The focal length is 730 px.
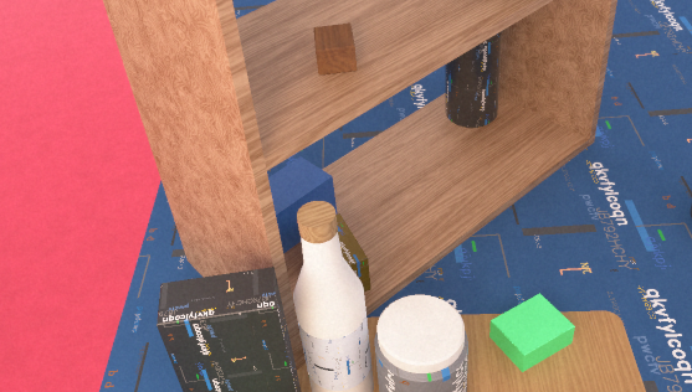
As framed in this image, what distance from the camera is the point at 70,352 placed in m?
1.95

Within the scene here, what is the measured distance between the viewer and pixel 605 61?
86.4cm

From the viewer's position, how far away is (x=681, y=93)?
1.01 meters

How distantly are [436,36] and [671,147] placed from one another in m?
0.43

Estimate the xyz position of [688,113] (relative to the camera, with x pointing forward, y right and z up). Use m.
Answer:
(0.978, 0.456, 0.110)

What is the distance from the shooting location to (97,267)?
7.152ft

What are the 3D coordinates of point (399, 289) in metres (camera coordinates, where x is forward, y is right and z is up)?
(0.791, 0.057, -0.101)

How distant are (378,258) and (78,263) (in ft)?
5.35

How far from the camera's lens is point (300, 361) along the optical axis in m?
0.72

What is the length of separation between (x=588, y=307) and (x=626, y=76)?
44.0 centimetres

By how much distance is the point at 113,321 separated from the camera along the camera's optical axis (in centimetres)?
201.9

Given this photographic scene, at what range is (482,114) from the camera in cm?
95.3

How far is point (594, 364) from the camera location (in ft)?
2.32
